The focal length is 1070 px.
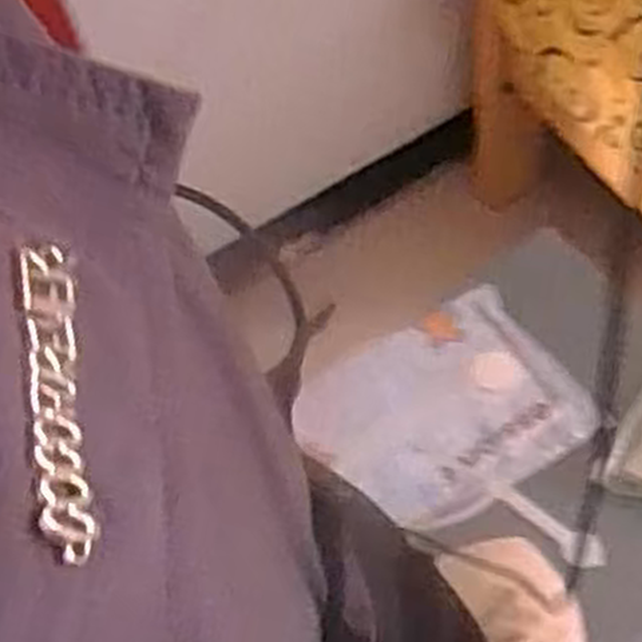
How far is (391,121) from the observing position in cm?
151.4

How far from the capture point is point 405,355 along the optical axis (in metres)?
1.004

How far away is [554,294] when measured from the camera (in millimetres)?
1187

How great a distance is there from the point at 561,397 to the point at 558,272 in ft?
0.805

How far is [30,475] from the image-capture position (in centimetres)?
15.6

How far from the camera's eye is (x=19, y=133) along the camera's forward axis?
0.169 meters

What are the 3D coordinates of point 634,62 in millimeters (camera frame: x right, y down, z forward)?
(349, -285, 1191)

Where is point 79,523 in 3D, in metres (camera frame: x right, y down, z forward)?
(-0.035, 0.030, 0.160)

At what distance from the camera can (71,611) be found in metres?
0.160

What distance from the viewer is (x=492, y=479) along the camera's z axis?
95.1 cm

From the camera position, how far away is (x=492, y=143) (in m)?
1.544

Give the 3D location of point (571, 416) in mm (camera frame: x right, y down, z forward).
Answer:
(233, 89, 970)

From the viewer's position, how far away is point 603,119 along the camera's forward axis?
1.226 metres
